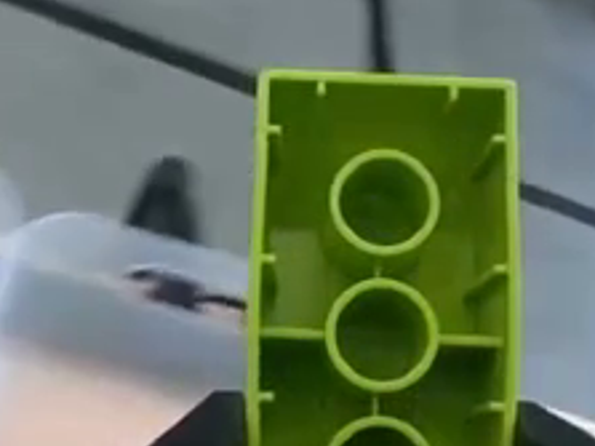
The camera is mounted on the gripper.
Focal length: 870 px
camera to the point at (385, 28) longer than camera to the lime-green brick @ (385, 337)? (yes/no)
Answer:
yes
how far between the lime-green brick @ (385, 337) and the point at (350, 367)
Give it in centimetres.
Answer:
roughly 1 cm
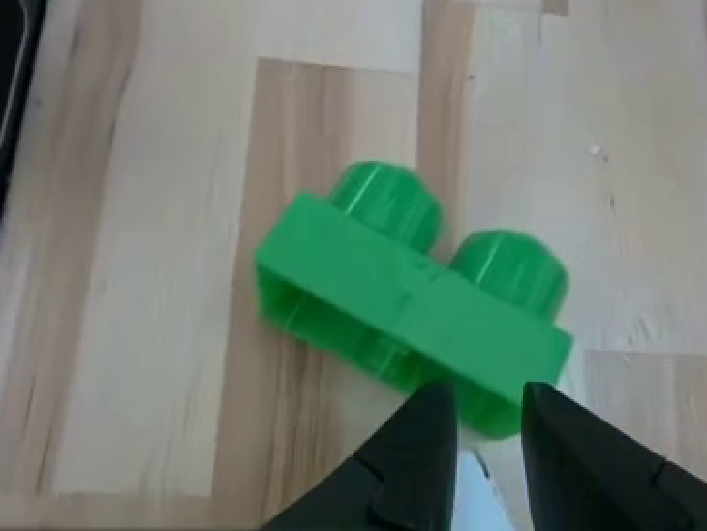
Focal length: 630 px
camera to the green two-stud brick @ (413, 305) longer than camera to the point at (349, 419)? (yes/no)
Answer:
no
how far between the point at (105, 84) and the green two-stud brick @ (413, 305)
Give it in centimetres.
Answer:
roughly 10 cm
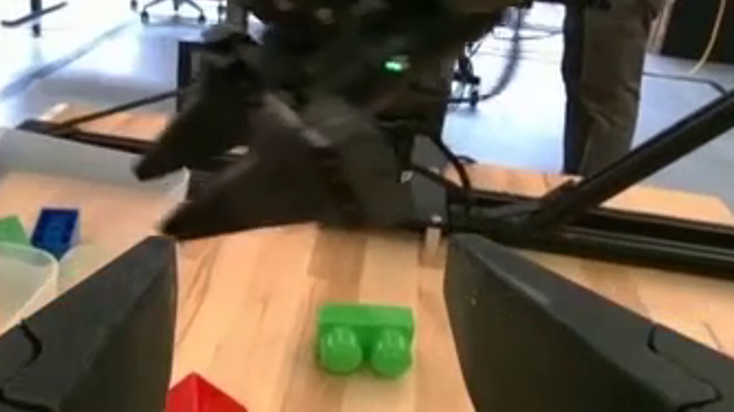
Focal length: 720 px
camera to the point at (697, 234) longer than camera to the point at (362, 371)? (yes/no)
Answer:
yes
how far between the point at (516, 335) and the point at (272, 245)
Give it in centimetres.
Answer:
roughly 53 cm
